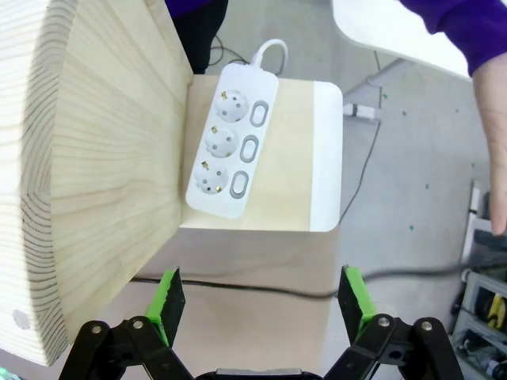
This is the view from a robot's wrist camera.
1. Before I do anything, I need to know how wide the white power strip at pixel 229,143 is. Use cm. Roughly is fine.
7 cm.
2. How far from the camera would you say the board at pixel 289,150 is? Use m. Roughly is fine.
0.36 m.
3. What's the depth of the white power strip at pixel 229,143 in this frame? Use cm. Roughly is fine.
32 cm.
